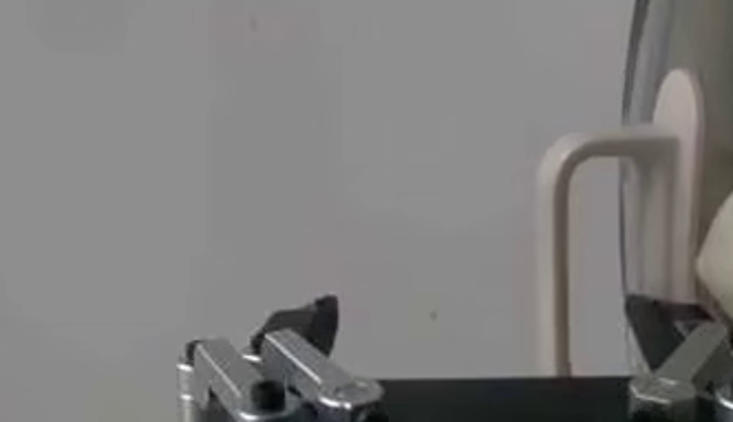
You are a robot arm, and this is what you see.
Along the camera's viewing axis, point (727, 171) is 33.4 centimeters out.
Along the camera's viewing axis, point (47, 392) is 59.8 centimeters out.
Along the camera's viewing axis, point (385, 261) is 57.0 centimeters out.
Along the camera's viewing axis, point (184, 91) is 57.0 centimeters out.
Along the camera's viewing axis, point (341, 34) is 55.6 centimeters out.
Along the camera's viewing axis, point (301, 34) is 55.9 centimeters out.
